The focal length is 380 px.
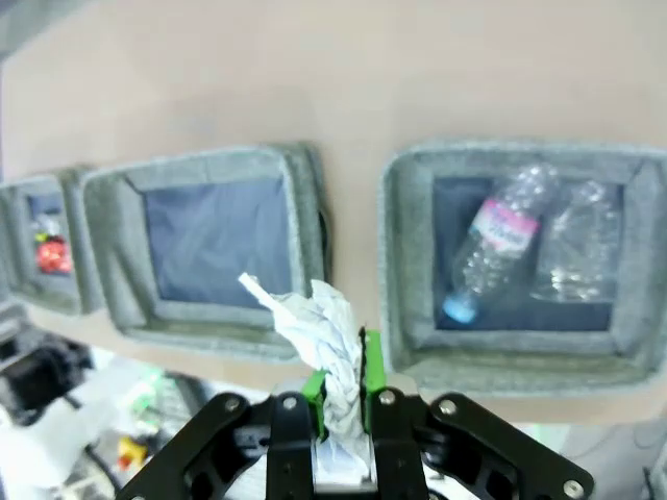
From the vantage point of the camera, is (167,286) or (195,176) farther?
(167,286)

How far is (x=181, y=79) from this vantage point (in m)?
0.41

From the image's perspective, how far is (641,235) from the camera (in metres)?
0.29

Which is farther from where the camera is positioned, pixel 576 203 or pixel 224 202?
pixel 224 202

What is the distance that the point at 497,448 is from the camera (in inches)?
3.26

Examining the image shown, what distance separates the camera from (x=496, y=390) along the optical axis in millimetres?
318

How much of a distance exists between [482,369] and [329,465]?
10.51 inches

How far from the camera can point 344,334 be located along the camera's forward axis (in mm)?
134

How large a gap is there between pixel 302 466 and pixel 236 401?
3.4 cm

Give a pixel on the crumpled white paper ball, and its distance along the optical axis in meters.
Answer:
[318,329], 0.135 meters

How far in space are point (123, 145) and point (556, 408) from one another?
26.01 inches

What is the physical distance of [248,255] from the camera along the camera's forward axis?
1.446 ft

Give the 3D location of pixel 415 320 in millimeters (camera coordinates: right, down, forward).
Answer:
(86, 64, 390)

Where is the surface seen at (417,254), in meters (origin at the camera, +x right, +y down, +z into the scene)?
(0.084, -0.005, 0.375)

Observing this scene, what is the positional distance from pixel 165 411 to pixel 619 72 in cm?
99.1

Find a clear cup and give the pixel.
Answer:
[578, 244]

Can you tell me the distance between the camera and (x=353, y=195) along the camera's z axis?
39.0 centimetres

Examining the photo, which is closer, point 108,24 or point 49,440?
point 108,24

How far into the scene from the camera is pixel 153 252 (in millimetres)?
483

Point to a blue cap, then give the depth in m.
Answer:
(460, 307), 0.342 m
